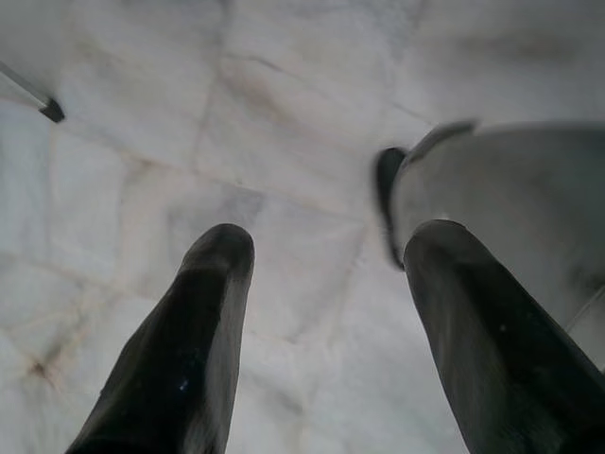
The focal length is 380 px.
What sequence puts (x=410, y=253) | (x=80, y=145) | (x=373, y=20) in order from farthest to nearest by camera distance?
(x=80, y=145)
(x=373, y=20)
(x=410, y=253)

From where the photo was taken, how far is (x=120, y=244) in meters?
0.670

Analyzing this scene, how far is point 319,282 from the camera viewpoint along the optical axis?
63.7 cm

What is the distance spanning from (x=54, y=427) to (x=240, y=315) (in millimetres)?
944

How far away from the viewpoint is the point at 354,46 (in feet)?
1.841

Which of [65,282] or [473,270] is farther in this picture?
[65,282]

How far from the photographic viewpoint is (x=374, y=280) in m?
0.633

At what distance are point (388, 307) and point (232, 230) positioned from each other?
58.0cm

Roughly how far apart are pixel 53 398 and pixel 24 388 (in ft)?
0.193

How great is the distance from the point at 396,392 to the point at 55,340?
25.36 inches

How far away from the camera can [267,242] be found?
0.632m

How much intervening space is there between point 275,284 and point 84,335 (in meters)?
0.393

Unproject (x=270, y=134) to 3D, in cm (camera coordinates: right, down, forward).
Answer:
(-5.1, -14.5, 60.0)

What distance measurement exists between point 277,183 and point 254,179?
1.48 inches

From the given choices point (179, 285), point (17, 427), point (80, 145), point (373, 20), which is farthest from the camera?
point (17, 427)

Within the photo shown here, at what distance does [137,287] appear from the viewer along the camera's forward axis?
683 mm

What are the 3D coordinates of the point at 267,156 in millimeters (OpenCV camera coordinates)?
(-56, -112, 606)

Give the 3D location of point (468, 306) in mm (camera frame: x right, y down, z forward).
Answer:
(30, 14, 69)

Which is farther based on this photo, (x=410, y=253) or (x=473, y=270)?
(x=410, y=253)

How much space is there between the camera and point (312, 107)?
1.917ft

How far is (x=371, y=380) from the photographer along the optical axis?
664 millimetres

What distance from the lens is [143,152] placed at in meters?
0.636
